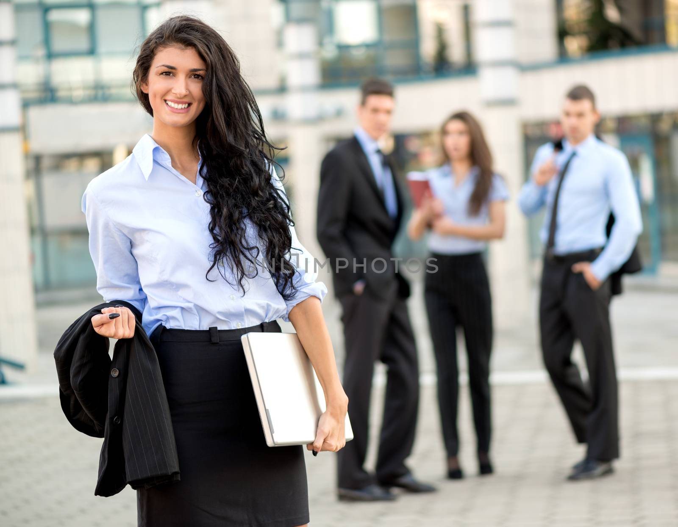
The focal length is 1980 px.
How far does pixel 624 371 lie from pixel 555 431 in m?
4.30

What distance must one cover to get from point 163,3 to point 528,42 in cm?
1297

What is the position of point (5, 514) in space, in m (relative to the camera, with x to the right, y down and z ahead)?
(-1.84, 1.39, 10.93)

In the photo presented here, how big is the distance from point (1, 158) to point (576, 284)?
10.4 m

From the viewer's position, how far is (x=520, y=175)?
26.2 m

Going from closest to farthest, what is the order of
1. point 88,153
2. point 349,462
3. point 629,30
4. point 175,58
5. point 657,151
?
point 175,58, point 349,462, point 88,153, point 657,151, point 629,30

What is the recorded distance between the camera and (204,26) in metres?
5.12

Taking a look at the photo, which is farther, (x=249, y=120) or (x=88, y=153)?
(x=88, y=153)

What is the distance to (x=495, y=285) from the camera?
85.6ft

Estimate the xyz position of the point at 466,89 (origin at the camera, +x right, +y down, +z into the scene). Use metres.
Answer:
(2.43, -3.33, 37.66)

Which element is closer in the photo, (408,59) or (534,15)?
(534,15)

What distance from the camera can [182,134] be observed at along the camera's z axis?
525 cm

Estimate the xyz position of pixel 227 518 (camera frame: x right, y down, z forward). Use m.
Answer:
(-0.28, 0.65, 5.05)

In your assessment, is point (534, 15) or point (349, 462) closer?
point (349, 462)

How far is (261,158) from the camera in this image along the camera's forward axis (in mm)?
5301

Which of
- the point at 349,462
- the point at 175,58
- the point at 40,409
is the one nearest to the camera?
the point at 175,58

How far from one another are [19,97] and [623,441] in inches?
393

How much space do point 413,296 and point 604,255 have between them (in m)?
24.9

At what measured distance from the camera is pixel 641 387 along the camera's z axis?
656 inches

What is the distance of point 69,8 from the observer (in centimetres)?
3819

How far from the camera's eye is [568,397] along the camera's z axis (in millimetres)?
11820

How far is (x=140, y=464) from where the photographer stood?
4.76 metres

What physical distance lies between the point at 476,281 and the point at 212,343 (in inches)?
274
